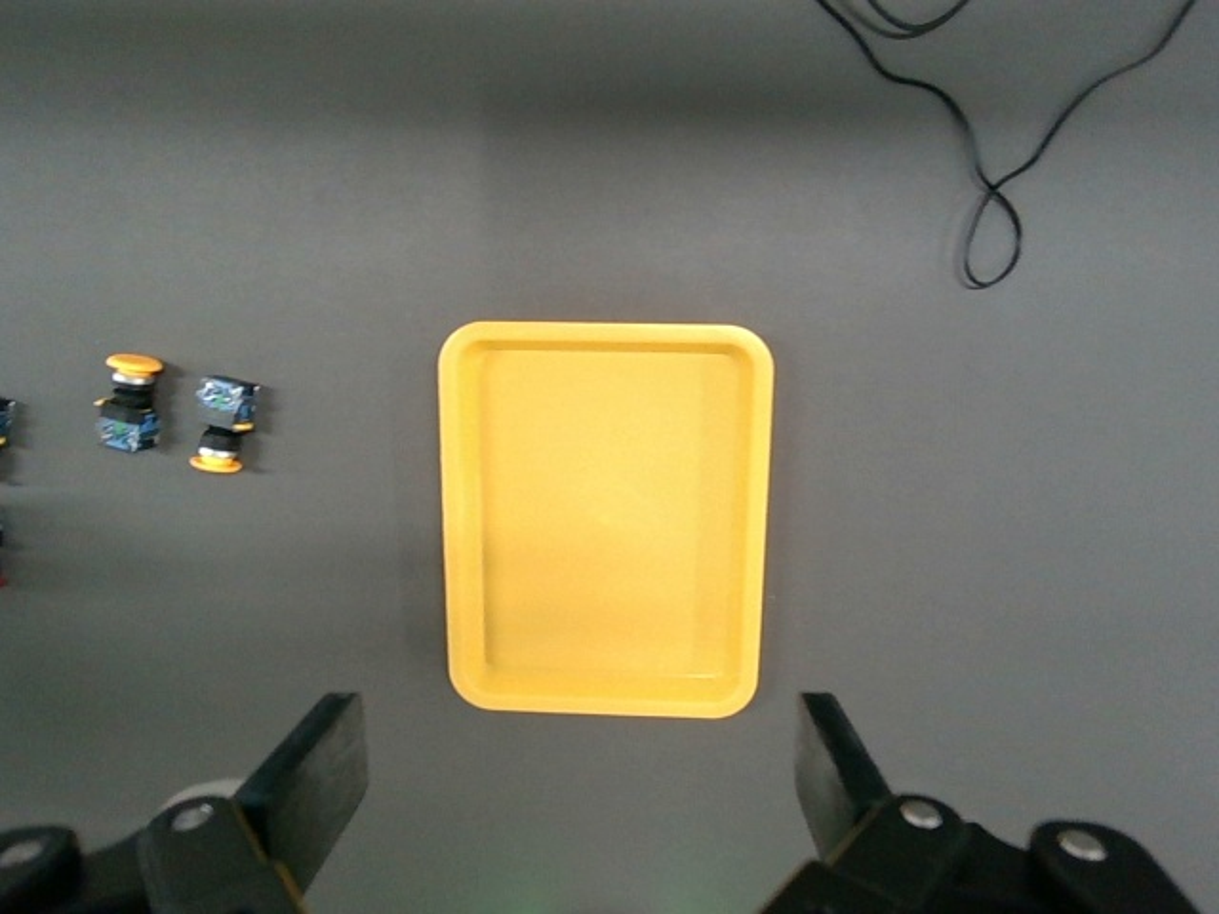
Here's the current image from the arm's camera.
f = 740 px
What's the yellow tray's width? about 26.8cm
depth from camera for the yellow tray about 63.5cm
